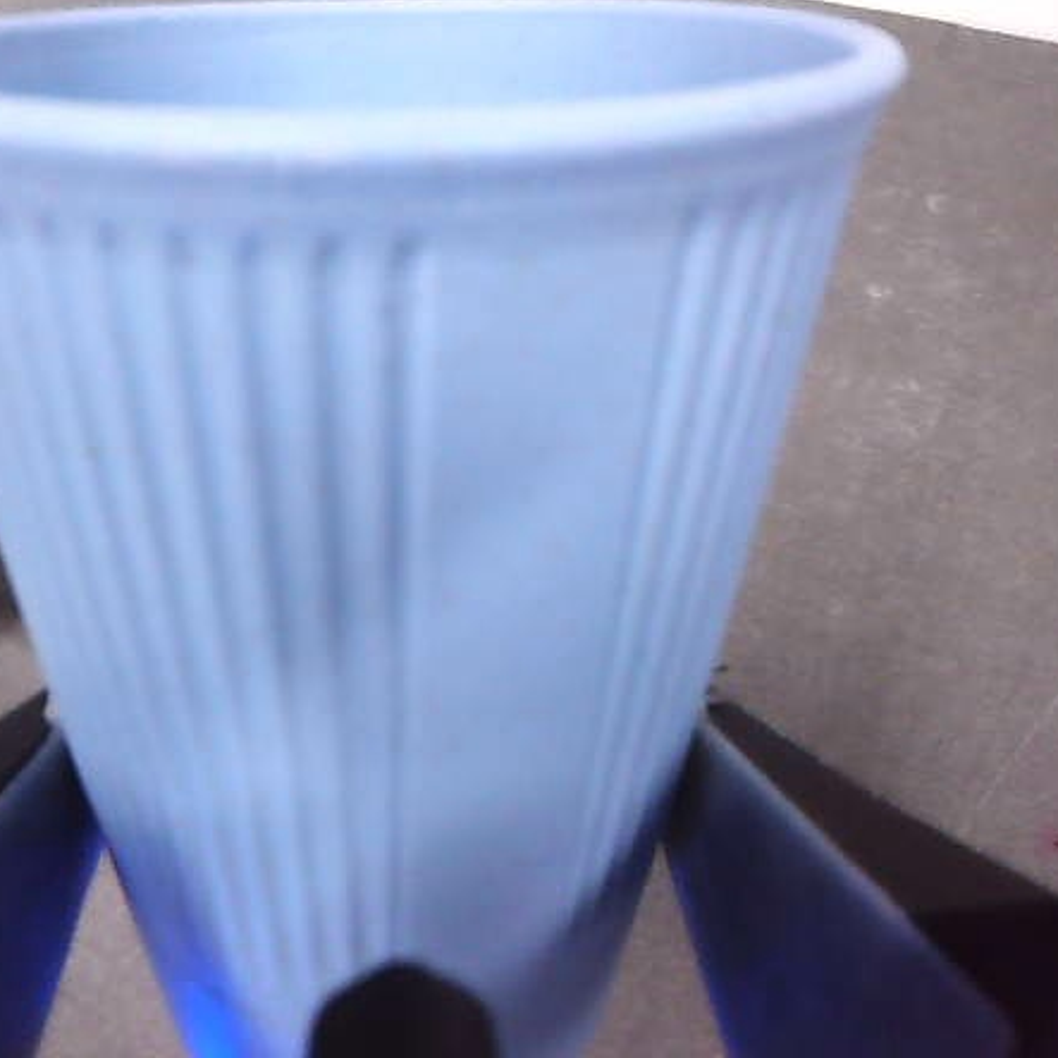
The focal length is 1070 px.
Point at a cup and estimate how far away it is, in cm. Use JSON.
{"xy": [392, 459], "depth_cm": 6.4}
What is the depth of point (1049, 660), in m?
0.38
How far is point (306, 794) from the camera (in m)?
0.08
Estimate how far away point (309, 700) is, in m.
0.07
